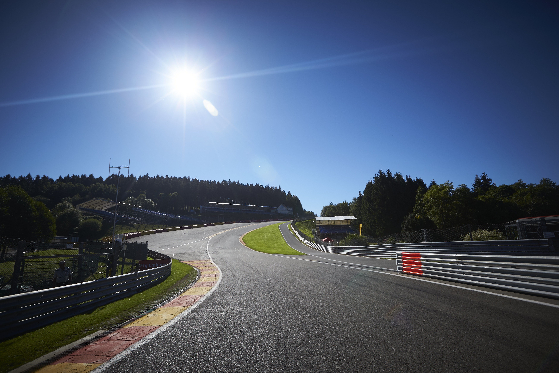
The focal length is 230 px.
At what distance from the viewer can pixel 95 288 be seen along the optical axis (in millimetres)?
6590

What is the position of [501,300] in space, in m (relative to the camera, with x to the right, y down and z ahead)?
(5.07, 2.59, 5.29)

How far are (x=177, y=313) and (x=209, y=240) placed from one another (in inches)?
1377

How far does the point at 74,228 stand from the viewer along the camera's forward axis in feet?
159

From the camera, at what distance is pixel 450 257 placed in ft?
26.2

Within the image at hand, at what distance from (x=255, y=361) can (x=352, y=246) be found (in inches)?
1004

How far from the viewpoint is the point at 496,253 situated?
834 centimetres

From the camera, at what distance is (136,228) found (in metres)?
54.6

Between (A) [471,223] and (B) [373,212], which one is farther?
(B) [373,212]

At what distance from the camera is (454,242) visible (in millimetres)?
12109

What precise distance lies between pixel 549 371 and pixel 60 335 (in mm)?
7181

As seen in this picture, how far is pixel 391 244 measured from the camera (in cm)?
1869

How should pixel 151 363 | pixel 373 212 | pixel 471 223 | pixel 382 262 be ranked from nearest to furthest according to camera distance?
1. pixel 151 363
2. pixel 382 262
3. pixel 471 223
4. pixel 373 212

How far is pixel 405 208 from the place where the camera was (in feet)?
158

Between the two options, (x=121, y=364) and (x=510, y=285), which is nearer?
(x=121, y=364)

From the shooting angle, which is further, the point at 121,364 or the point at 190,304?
the point at 190,304

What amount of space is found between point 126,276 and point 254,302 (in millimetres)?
5040

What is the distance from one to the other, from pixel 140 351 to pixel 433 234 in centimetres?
1850

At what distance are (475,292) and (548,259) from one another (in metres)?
1.71

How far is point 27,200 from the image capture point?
38625mm

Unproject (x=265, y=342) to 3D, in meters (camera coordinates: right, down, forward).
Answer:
(-0.22, 2.43, 3.60)

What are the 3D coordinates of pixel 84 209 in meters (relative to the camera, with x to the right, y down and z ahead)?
(-56.34, 6.67, 67.12)

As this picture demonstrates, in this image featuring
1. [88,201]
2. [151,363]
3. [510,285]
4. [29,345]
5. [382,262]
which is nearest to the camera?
[151,363]
